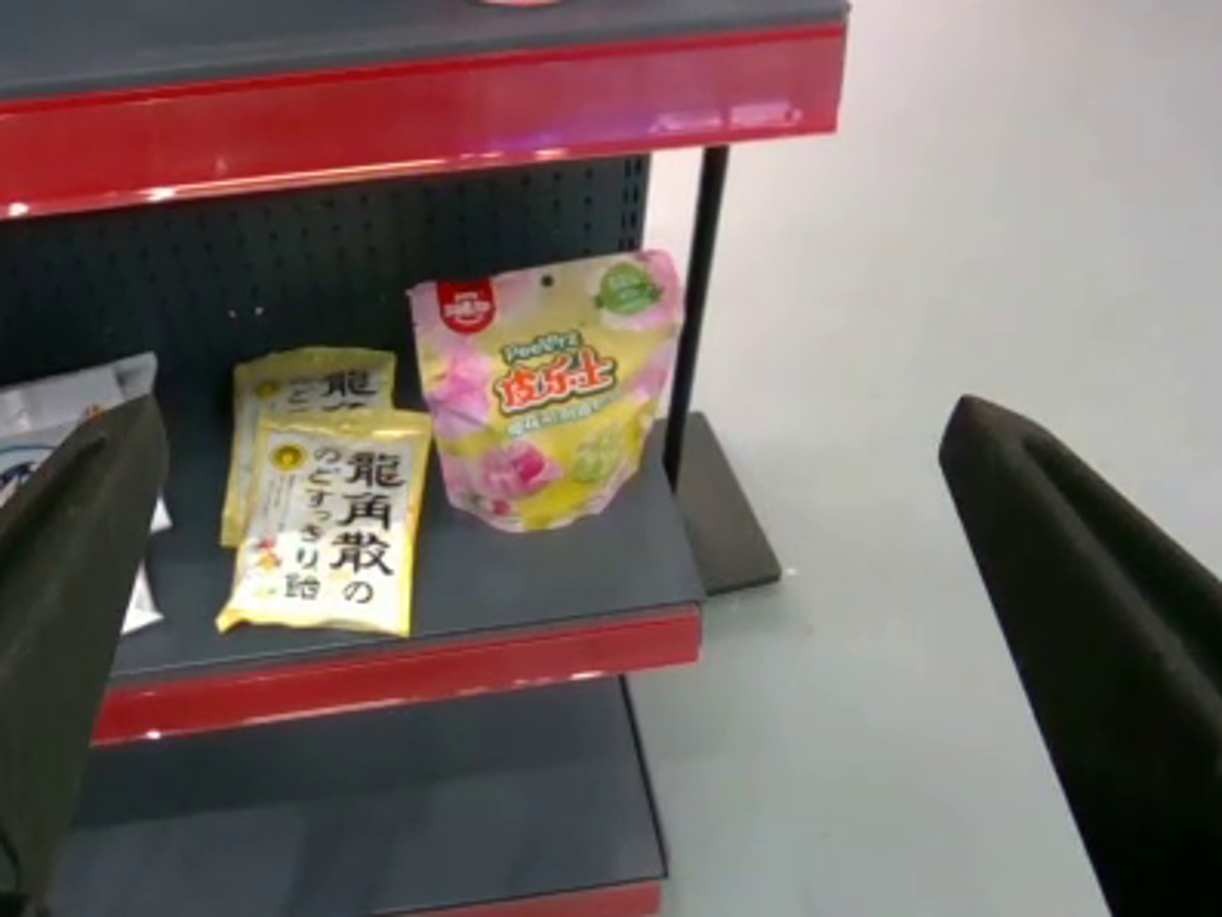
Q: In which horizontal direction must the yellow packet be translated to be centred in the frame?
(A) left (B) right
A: B
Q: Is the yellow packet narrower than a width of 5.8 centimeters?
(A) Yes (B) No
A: B
